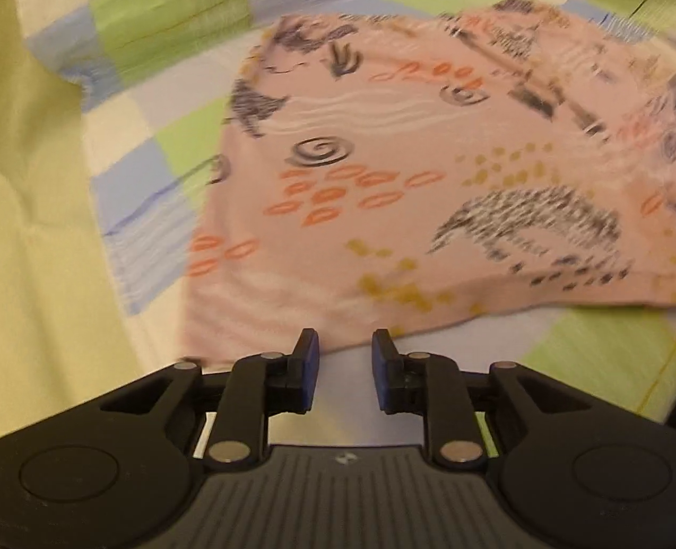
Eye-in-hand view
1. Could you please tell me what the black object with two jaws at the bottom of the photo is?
It is a gripper.
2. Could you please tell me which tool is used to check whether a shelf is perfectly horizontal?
A spirit level
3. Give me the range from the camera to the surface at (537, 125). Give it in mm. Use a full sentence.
The surface at (537, 125) sits 243 mm from the camera.
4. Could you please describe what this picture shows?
A black two-fingered gripper is held in front of a pink patterned piece of fabric lying on a checkered cloth in green, blue and white, with plain yellow fabric at the left.
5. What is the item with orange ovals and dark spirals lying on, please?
It is lying on a checkered cloth.
